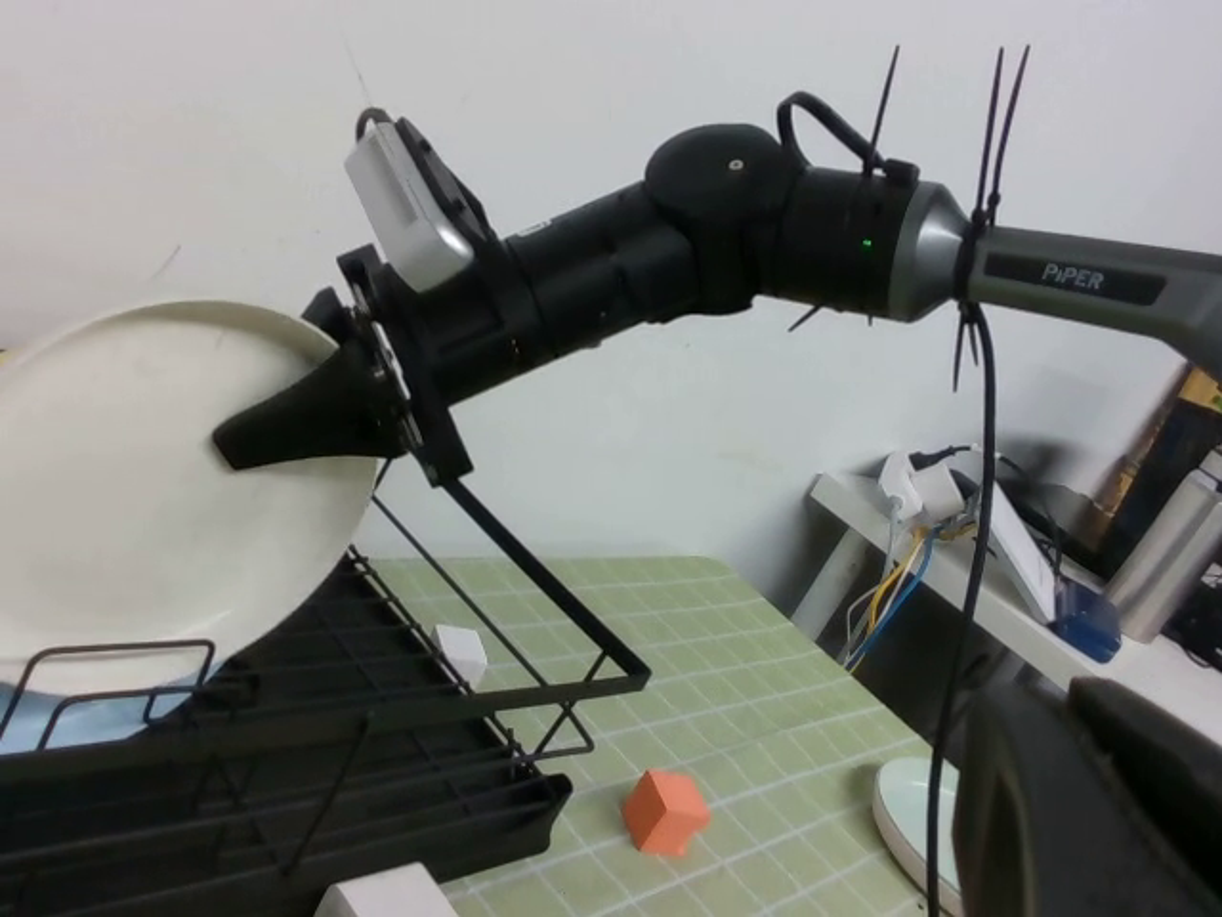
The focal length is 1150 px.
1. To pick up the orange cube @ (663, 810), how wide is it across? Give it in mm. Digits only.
49
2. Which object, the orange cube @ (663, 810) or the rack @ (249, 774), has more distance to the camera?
orange cube
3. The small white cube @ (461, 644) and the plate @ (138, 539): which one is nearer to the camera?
plate
